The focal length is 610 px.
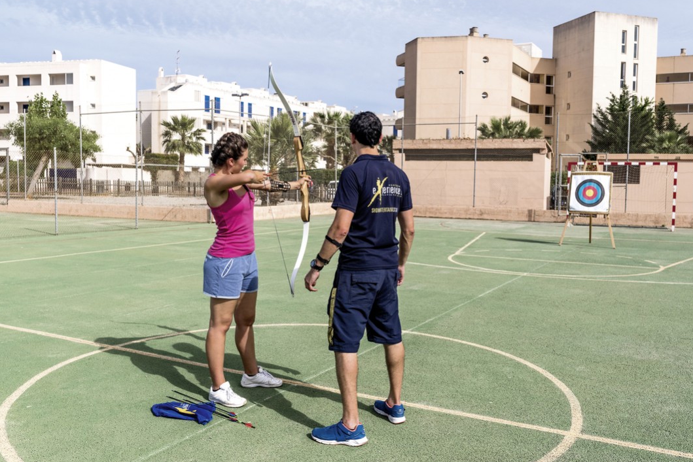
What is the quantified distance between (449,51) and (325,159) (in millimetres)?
17388

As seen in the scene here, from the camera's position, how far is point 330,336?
4321mm

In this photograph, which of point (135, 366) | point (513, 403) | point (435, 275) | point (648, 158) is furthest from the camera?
point (648, 158)

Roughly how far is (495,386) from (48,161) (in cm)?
4370

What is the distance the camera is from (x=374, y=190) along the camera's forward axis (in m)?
4.25

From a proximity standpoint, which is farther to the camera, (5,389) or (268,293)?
(268,293)

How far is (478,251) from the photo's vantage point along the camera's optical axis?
15.7 metres

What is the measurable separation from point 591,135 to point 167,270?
4865cm

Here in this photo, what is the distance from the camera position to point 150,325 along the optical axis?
7.54 metres

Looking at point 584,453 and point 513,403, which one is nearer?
point 584,453

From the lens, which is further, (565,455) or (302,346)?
(302,346)

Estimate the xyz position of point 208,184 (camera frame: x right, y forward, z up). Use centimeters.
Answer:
(-105, 470, 35)

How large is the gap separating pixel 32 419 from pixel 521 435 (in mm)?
3568

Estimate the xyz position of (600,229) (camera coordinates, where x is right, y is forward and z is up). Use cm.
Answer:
(951, 2281, 5)

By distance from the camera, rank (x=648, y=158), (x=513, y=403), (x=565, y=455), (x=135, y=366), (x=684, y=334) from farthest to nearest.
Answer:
(x=648, y=158) > (x=684, y=334) > (x=135, y=366) > (x=513, y=403) > (x=565, y=455)

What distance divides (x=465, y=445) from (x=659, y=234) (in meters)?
20.2

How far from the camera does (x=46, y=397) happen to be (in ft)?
16.7

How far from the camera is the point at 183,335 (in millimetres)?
7084

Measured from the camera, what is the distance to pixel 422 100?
53.9m

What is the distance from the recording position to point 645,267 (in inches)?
509

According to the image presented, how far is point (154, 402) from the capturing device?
4993 millimetres

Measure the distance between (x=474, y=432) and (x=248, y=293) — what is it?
2075 millimetres

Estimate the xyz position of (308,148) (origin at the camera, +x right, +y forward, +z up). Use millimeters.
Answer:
(-2983, 48416, 6505)
